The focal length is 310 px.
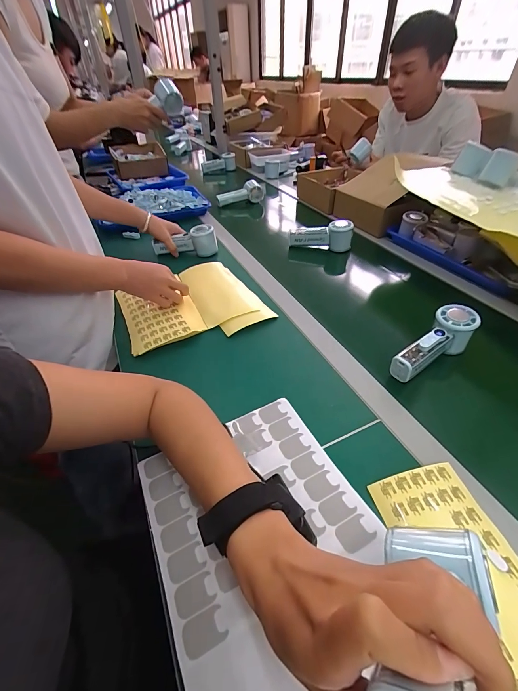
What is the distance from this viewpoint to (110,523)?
0.623 metres

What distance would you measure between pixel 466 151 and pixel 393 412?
2.101ft

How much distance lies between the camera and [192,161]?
1722 millimetres

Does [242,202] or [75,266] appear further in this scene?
[242,202]

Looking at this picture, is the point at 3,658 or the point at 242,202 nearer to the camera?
the point at 3,658

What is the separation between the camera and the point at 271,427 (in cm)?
38.5

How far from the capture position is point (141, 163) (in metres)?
1.200

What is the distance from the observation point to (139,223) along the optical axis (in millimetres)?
688

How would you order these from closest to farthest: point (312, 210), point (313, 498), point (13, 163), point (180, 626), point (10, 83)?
point (180, 626)
point (313, 498)
point (13, 163)
point (10, 83)
point (312, 210)

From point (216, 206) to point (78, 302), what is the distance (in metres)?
0.646

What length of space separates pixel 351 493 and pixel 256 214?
3.065 feet

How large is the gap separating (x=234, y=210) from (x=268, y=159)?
1.050 ft

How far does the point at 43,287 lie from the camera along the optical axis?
41.0cm

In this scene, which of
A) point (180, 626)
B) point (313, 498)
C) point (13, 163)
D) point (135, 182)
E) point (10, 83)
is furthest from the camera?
point (135, 182)

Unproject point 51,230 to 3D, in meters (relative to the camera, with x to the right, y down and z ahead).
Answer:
(-0.292, -0.162, 0.437)

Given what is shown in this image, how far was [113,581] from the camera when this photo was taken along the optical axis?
1.426ft

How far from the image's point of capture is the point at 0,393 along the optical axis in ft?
0.715

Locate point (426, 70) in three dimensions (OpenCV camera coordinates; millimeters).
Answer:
(562, -920, 1040)

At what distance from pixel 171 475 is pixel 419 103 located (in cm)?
148.7

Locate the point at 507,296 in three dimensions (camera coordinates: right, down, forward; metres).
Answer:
(0.466, -0.093, 0.583)

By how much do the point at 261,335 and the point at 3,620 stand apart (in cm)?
42.3

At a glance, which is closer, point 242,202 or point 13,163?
point 13,163

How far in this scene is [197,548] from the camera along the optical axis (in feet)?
0.957
